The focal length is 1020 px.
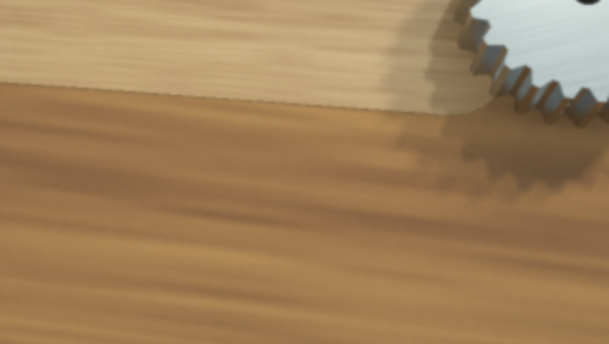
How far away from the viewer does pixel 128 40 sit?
0.182 m

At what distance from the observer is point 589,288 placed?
0.171m

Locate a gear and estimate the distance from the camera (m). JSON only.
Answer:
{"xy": [563, 35], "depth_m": 0.173}

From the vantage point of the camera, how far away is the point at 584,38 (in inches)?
6.83

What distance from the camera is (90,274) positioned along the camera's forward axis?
0.167 meters

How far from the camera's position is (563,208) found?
175 mm

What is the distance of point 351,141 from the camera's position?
6.99 inches

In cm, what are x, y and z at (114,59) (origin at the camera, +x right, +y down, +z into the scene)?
(-3.3, -2.0, 18.0)

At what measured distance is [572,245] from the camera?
17.3cm

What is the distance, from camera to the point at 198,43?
18.2cm
